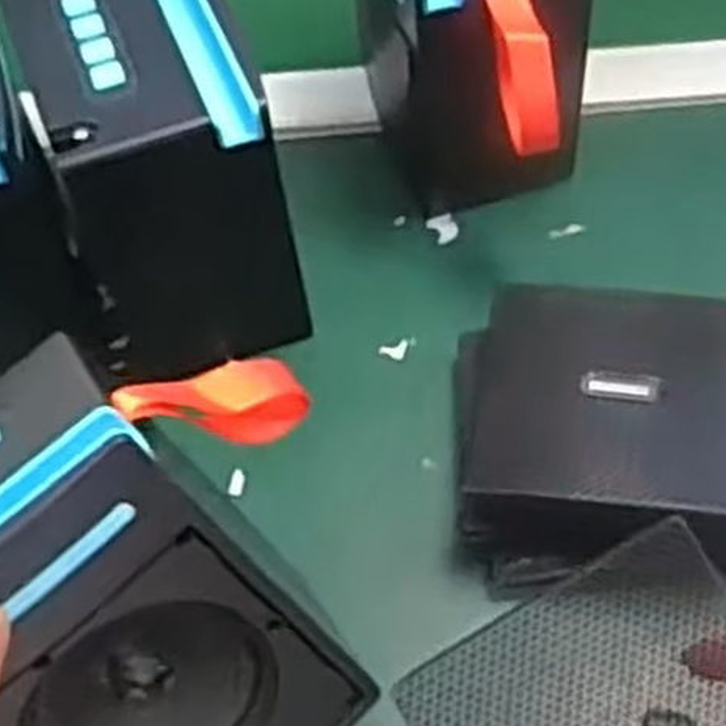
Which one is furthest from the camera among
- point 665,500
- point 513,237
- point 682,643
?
point 513,237

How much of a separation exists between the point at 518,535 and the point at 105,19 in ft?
0.81

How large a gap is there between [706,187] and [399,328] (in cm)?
16.2

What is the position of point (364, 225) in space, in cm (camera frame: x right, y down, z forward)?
(0.1, -6.5, 58.7)

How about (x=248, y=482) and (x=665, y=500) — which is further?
(x=248, y=482)

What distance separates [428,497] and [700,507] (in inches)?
4.80

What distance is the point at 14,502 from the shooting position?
329 mm

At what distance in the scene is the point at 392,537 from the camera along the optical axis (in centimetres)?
51.5

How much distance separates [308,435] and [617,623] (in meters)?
0.21

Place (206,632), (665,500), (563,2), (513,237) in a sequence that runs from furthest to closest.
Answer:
1. (513,237)
2. (563,2)
3. (665,500)
4. (206,632)

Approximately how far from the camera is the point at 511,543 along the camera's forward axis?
1.550 feet

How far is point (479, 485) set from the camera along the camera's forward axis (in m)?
0.47

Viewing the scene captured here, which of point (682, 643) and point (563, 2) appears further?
point (563, 2)

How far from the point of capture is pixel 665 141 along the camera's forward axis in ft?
1.94

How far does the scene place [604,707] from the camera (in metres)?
0.36

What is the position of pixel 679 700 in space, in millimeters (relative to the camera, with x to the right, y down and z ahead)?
(94, 100, 356)

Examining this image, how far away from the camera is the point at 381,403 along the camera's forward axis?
1.771 feet

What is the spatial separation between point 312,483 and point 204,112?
0.16 meters

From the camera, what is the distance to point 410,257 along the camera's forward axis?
575mm

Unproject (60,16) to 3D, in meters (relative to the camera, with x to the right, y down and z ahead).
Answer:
(-0.112, -0.129, 0.476)

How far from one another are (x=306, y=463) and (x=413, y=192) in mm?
151

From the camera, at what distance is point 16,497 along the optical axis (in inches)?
12.99
